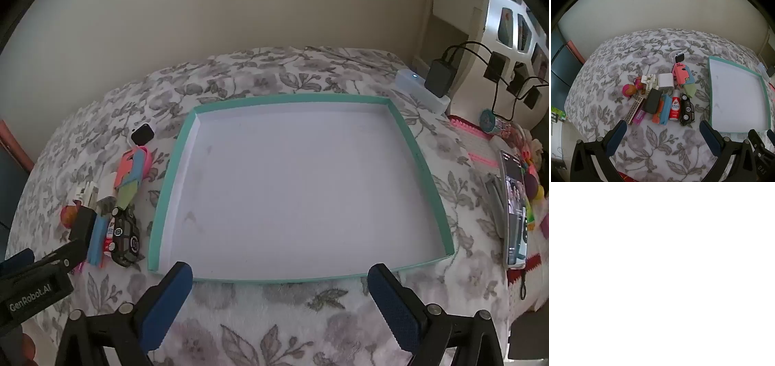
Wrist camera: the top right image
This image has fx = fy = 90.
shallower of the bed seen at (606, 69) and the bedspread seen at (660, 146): bedspread
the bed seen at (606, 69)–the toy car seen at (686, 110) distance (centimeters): 36.5
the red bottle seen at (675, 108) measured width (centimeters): 2.0
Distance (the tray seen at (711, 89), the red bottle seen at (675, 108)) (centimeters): 10.1
